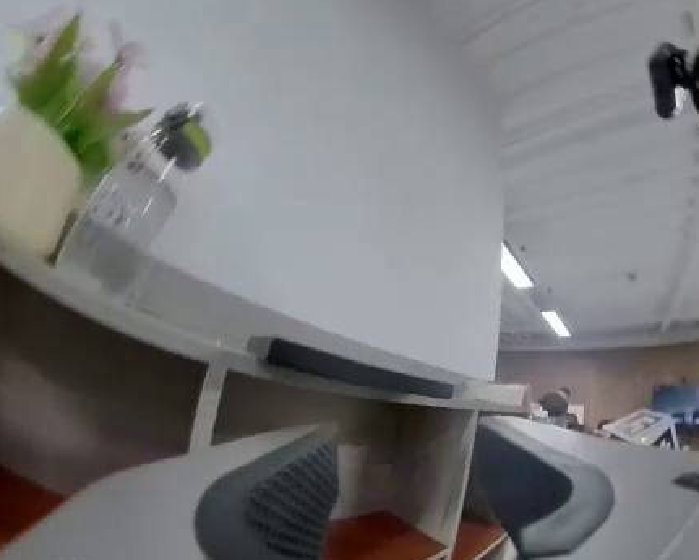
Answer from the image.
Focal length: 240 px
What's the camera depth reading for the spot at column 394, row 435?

The camera is 34 cm from the spot at column 394, row 435.

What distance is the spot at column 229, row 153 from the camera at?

About 30 cm.

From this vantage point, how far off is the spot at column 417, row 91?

Estimated at 59 cm.

